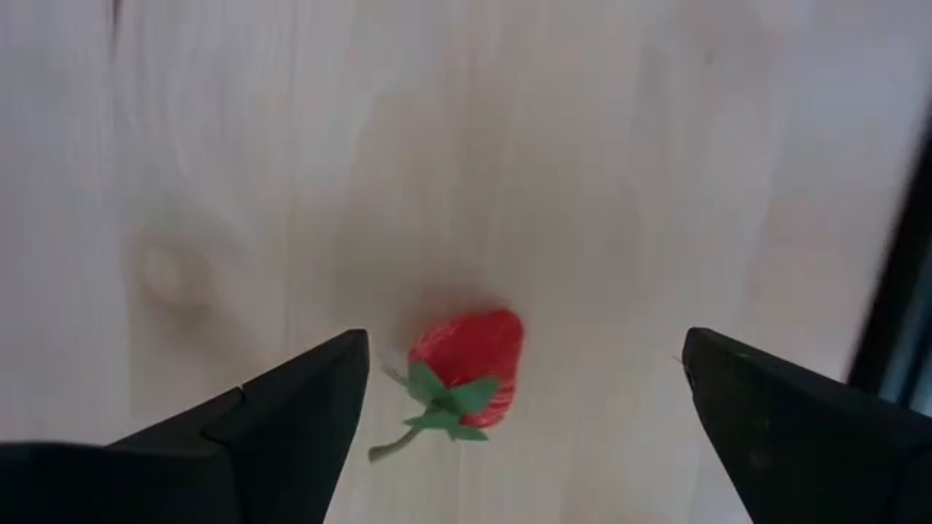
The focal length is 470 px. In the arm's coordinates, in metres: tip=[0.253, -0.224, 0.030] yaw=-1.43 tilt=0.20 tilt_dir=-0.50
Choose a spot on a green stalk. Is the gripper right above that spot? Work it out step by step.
Green stalk: pixel (425, 384)
Spot straight below the gripper: (495, 315)
Error right in the image ~ -0.020 m
Error up in the image ~ -0.015 m
Image right, in the arm's axes = (cos(yaw), sin(yaw)) = (cos(-1.43), sin(-1.43)) = (0.140, -0.990)
Image up, in the arm's axes = (-sin(yaw), cos(yaw)) = (0.990, 0.140)
Move = error right * image right + error up * image up = -0.020 * (0.140, -0.990) + (-0.015) * (0.990, 0.140) = (-0.018, 0.018) m
Target = tip + move = (0.253, -0.224) + (-0.018, 0.018) = (0.235, -0.206) m
Length of the move = sqrt((-0.018)**2 + 0.018**2) = 0.025 m
Lined up (within 0.02 m)? 0.025 >= 0.02, so no
